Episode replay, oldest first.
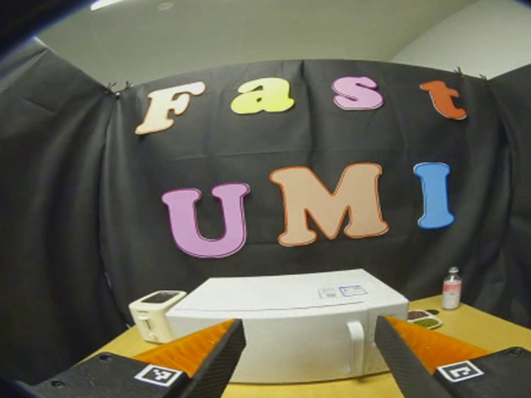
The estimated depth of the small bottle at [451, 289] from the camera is 59.1 cm.
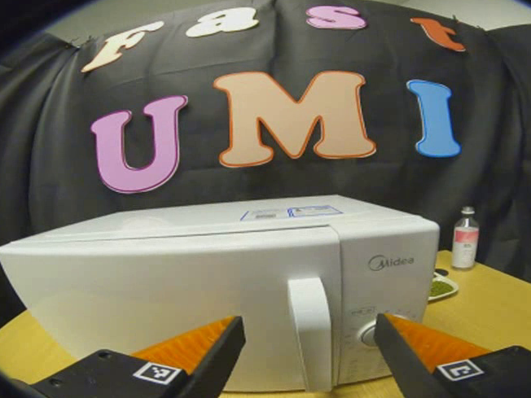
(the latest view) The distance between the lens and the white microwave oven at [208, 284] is 15.8 cm.
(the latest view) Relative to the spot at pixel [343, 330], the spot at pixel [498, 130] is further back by 28.7 cm.
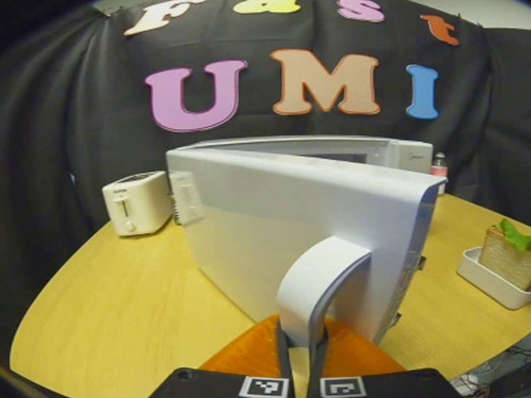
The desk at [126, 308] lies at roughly 29.8 cm from the camera.
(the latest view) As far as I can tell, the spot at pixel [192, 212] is 28.9 cm from the camera.
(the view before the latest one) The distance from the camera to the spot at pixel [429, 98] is 50.9 cm.
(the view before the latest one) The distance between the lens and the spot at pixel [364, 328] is 16.1 cm.
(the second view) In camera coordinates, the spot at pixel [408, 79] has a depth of 51.5 cm.
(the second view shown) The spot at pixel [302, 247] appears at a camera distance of 15.3 cm.
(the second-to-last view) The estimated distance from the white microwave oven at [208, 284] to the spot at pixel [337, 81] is 55.4 cm.
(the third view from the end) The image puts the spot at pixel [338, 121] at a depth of 77.9 cm.
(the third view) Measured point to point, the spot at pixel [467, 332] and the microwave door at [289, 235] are 25.5 cm apart.
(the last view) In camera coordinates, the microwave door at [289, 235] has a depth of 14.7 cm.
